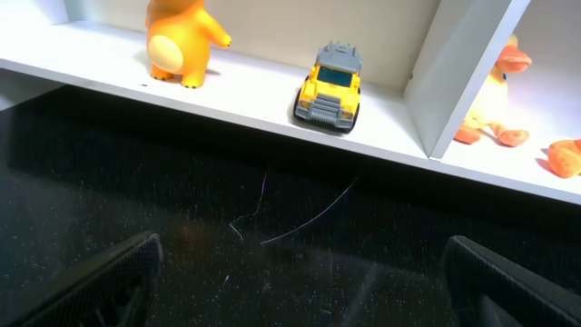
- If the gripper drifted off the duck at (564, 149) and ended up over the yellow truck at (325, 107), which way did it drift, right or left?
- Left.
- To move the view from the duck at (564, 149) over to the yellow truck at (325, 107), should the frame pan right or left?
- Left.
